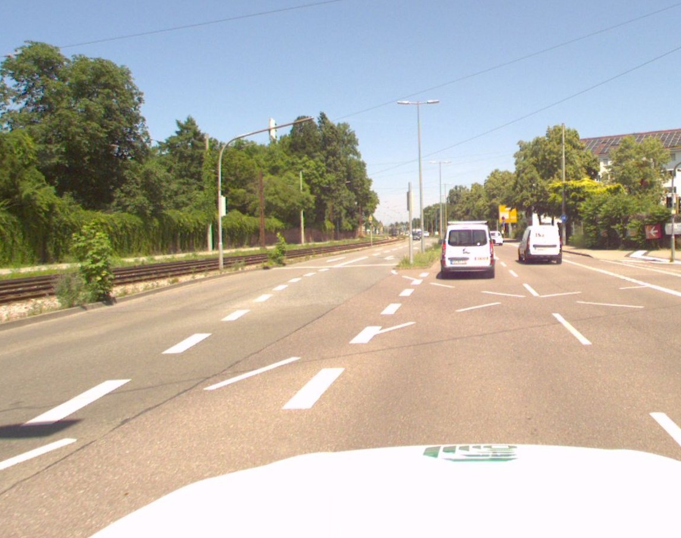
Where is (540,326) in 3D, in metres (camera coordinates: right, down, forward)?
(3.19, 0.90, 8.75)

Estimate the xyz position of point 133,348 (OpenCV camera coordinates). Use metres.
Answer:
(-2.74, 1.06, 8.96)

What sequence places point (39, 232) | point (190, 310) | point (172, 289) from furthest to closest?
point (39, 232)
point (172, 289)
point (190, 310)

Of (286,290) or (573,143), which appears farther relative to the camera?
(573,143)

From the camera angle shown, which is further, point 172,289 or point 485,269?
point 172,289

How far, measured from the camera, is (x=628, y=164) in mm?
70672

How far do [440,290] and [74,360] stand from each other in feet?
28.7

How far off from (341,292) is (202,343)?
676cm

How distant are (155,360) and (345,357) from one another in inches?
95.4

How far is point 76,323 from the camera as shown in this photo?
12.1 metres

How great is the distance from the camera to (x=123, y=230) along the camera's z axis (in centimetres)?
4170

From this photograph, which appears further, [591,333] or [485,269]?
[485,269]

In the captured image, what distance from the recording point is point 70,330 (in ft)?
36.4

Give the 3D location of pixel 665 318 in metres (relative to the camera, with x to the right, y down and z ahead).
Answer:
(5.41, 0.85, 8.81)

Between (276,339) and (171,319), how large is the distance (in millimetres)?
3699

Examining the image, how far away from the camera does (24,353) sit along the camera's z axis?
9021 millimetres

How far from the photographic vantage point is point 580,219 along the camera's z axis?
49758 mm

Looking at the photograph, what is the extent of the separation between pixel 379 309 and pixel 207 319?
3163 mm

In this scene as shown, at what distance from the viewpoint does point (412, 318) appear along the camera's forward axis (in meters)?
10.3

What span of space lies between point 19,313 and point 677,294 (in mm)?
13860

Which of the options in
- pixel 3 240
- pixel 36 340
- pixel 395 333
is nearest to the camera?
pixel 395 333

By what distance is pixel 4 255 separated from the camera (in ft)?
105

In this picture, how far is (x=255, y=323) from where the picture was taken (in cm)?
1085
